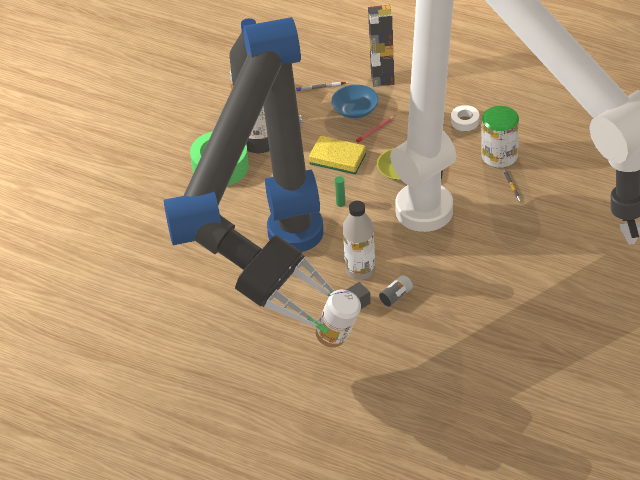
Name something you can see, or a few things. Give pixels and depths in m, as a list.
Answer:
- battery (395, 290): 3.840 m
- cylinder (340, 191): 4.016 m

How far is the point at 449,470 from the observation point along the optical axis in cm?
357.6

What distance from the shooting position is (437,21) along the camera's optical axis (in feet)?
11.78

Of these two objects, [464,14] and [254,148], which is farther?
[464,14]

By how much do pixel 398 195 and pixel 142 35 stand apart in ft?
2.58

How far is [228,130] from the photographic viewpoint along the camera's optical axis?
3667mm

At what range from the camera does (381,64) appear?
13.934 ft

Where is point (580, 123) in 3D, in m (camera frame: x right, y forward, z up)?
(0.538, 4.180, 0.241)

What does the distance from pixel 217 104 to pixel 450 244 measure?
25.26 inches

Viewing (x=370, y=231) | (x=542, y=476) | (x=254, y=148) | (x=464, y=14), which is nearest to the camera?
(x=542, y=476)

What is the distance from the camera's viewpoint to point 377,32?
418.3 centimetres

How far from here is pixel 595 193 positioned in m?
4.04

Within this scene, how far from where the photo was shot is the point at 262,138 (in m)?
4.14

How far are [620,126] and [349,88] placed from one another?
108.1 centimetres

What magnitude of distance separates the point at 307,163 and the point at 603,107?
3.164 ft

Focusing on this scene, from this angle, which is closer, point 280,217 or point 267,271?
point 267,271

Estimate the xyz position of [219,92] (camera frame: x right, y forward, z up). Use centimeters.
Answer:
(-21.4, 430.4, 31.4)

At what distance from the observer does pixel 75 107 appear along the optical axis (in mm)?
4295
